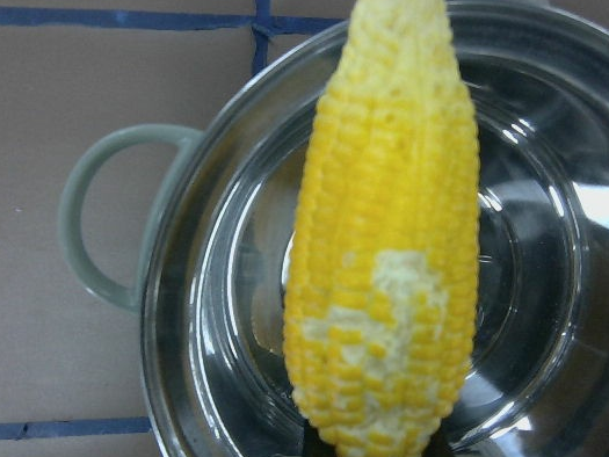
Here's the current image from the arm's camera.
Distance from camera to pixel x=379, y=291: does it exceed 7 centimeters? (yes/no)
yes
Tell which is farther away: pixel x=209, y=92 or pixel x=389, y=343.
pixel x=209, y=92
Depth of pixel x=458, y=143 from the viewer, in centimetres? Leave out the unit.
11.7
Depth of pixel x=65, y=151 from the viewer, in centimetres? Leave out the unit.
31.6
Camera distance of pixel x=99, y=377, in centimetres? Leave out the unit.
32.9
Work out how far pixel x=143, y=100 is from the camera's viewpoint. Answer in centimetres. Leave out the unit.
31.6
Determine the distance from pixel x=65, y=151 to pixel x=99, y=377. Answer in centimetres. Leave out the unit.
13.6
